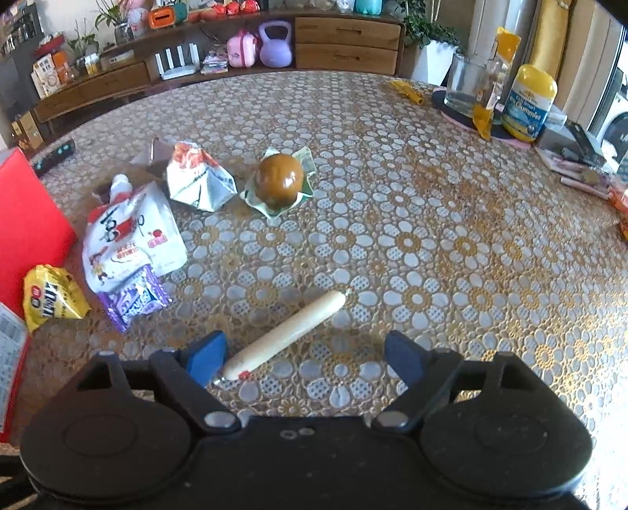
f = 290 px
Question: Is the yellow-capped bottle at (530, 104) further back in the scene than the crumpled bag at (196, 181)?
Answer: yep

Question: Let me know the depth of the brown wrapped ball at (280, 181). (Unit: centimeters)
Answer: 20.1 centimetres

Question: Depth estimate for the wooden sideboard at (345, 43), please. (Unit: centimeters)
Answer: 108.8 centimetres

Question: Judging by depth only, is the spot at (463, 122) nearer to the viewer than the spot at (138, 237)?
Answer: nope

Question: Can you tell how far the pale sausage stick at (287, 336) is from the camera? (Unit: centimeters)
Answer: 15.5 centimetres

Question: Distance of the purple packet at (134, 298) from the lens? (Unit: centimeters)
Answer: 15.9 centimetres

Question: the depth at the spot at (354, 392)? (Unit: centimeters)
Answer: 14.5 centimetres

